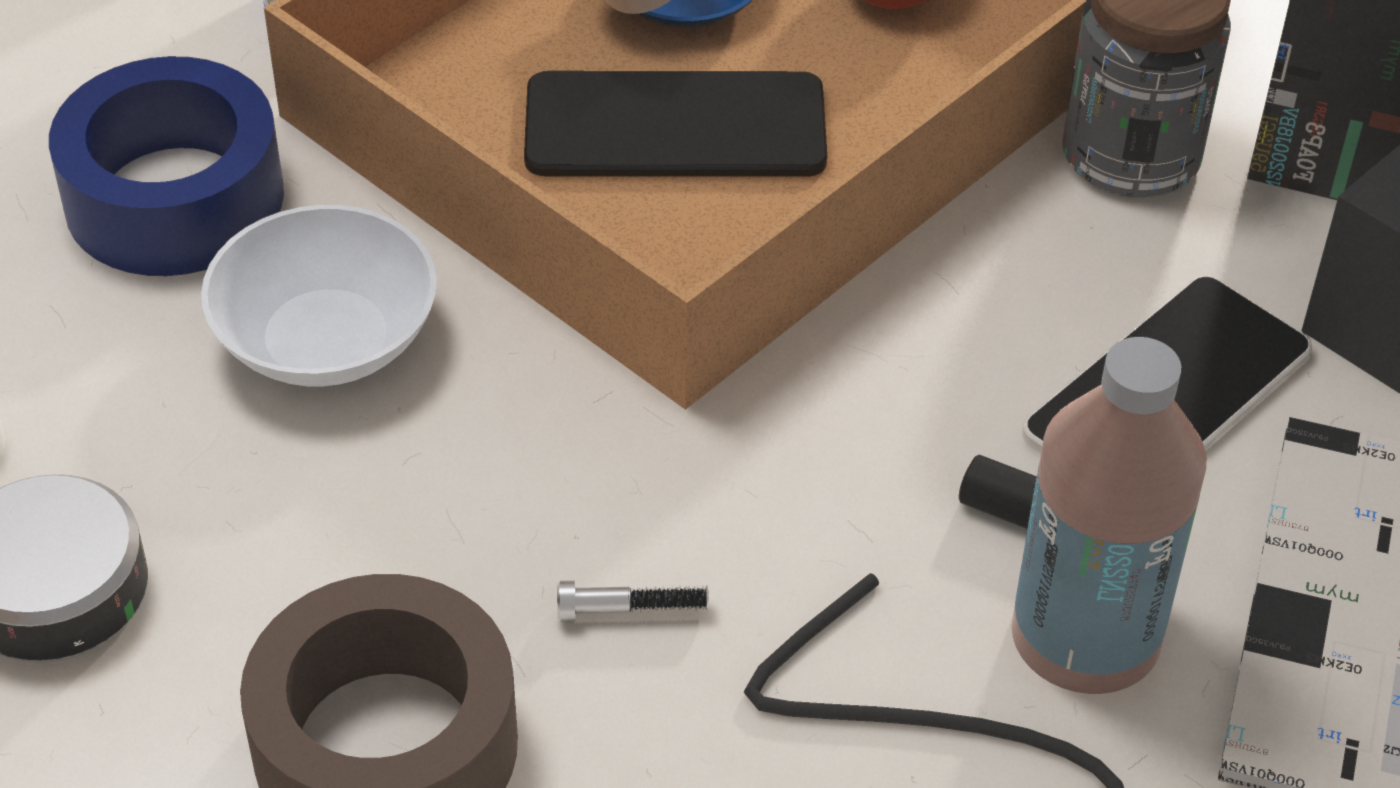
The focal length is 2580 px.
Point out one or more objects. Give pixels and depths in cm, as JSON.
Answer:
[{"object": "bolt", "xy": [624, 599], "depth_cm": 115.5}]

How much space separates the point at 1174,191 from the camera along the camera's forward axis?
4.444 ft

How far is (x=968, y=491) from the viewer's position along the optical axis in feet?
3.928

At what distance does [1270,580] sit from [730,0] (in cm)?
47.1

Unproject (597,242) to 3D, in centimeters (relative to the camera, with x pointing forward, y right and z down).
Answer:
(122.0, -4.8, -7.2)

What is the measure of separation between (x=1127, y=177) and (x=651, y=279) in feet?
0.925

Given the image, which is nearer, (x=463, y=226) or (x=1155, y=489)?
(x=1155, y=489)

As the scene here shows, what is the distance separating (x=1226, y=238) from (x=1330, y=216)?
0.193ft

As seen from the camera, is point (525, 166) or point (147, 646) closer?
point (147, 646)

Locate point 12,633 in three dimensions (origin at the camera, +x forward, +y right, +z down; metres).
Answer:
(1.126, -0.300, 0.104)

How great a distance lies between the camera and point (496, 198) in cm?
126.5

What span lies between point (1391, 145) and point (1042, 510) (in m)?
0.357

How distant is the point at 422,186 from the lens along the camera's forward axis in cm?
131.3

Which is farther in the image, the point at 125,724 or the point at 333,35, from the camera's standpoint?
the point at 333,35

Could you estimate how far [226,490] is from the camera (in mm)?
1212

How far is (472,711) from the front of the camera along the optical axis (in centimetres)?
107.3

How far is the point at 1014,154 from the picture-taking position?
1371 mm

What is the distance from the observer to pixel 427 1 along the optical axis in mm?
1416
